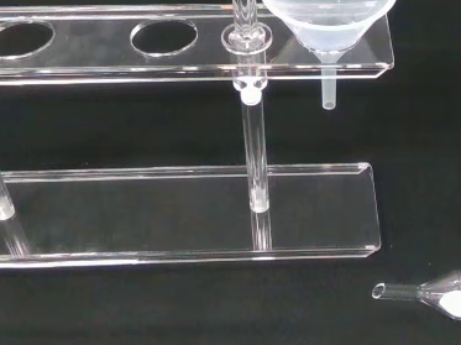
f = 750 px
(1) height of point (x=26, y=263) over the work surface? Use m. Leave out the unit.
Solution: 0.00
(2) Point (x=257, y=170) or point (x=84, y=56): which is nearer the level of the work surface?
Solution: point (x=257, y=170)
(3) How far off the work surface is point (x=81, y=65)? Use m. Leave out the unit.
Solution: 0.18
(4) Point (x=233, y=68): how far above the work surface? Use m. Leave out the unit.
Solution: 0.18
